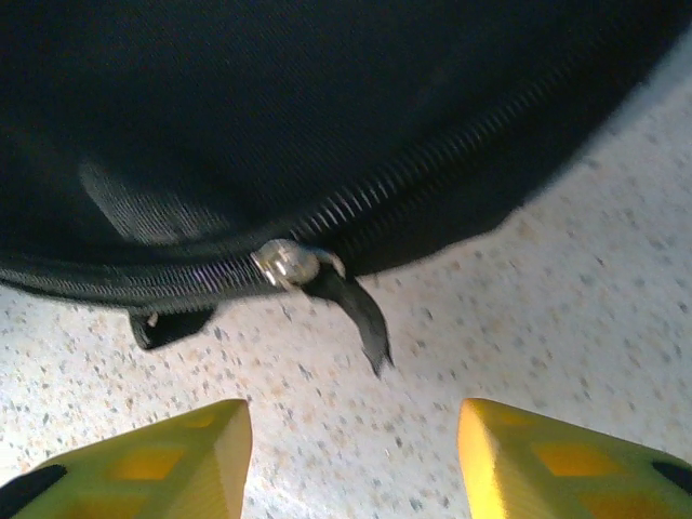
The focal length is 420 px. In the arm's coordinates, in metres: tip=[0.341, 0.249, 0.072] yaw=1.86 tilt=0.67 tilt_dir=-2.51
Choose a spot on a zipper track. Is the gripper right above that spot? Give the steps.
Zipper track: at (436, 164)
Where the gripper would land: (396, 387)
Gap right in the picture ≈ 0.021 m
Gap up in the picture ≈ 0.052 m
Picture right, in the arm's axes = (cos(yaw), sin(yaw)) = (cos(1.86), sin(1.86)) = (-0.285, 0.958)
Picture up, in the arm's axes = (-sin(yaw), cos(yaw)) = (-0.958, -0.285)
Move = gap right × picture right + gap up × picture up = 0.021 × (-0.285, 0.958) + 0.052 × (-0.958, -0.285) = (-0.056, 0.005) m
New position = tip + move = (0.341, 0.249) + (-0.056, 0.005) = (0.285, 0.254) m
Length of the move = √((-0.056)² + 0.005²) = 0.056 m
Lined up (within 0.02 m)? 0.056 ≥ 0.02, so no
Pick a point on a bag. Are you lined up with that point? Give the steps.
Bag: at (205, 154)
Where the gripper would land: (396, 387)
Gap right in the picture ≈ -0.037 m
Gap up in the picture ≈ 0.064 m
Picture right, in the arm's axes = (cos(yaw), sin(yaw)) = (cos(1.86), sin(1.86)) = (-0.285, 0.958)
Picture up, in the arm's axes = (-sin(yaw), cos(yaw)) = (-0.958, -0.285)
Move = gap right × picture right + gap up × picture up = -0.037 × (-0.285, 0.958) + 0.064 × (-0.958, -0.285) = (-0.051, -0.054) m
New position = tip + move = (0.341, 0.249) + (-0.051, -0.054) = (0.290, 0.195) m
Length of the move = √((-0.051)² + (-0.054)²) = 0.074 m
Lined up (within 0.02 m)? 0.074 ≥ 0.02, so no
